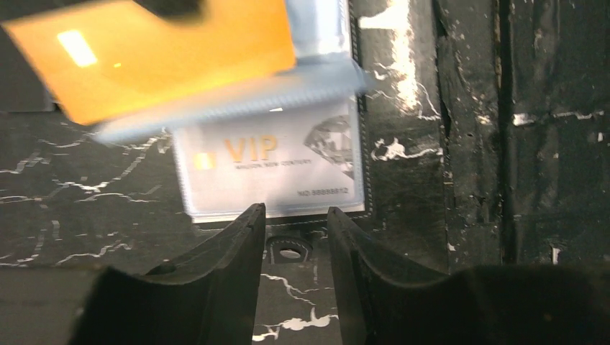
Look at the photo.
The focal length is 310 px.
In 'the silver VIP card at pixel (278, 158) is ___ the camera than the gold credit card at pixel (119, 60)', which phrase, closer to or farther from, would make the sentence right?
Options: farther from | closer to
farther from
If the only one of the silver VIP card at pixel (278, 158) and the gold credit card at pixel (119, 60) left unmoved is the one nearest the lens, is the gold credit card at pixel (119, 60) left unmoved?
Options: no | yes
yes
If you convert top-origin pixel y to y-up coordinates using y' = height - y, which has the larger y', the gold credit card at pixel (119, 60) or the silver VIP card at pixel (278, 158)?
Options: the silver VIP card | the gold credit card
the gold credit card
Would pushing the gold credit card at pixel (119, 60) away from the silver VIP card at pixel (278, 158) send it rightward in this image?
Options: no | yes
no
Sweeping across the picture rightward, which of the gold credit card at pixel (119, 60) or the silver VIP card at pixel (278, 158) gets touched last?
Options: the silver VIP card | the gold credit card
the silver VIP card
